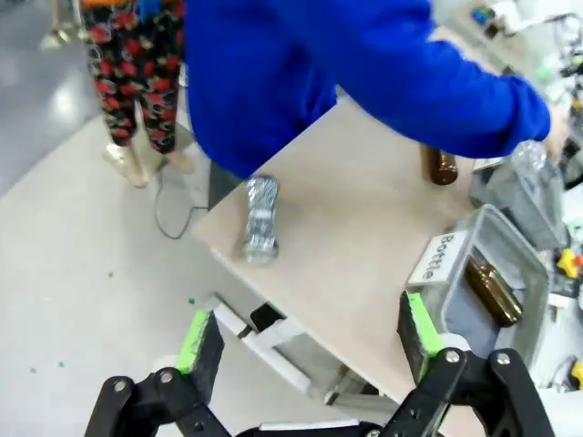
Prompt: Is the spot at <510, 37> nearer to the camera than the spot at <33, 368>, or the other way round?
Response: The spot at <33, 368>

Prompt: Give me the range from the camera to the spot at <396, 164>.
Response: 584 millimetres

Prompt: Could you estimate how far the spot at <53, 231> is from the camera?
Response: 1126 millimetres

Prompt: How far back from the lens is the spot at <52, 45>?
Response: 1471 millimetres

